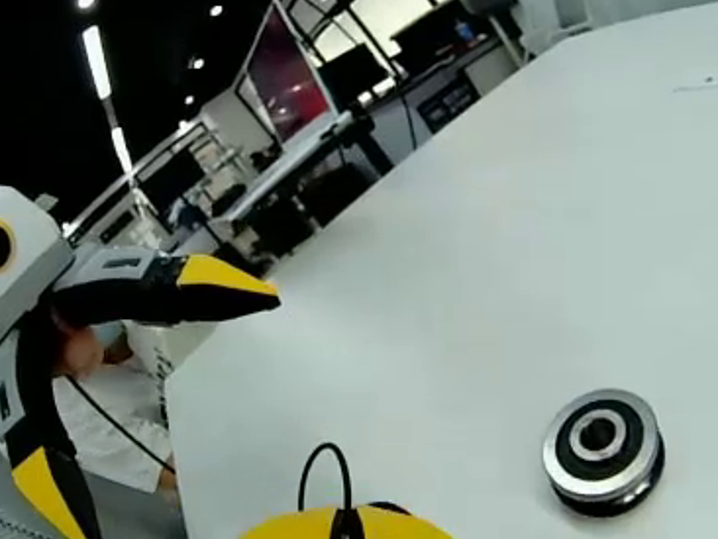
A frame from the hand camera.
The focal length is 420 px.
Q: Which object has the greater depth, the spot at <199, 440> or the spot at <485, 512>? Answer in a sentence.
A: The spot at <199, 440> is the more distant one.
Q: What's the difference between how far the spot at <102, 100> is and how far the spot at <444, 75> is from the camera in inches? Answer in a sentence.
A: The spot at <102, 100> is farther by 37.9 inches.
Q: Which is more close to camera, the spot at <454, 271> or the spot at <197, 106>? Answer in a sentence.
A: The closer one is the spot at <454, 271>.
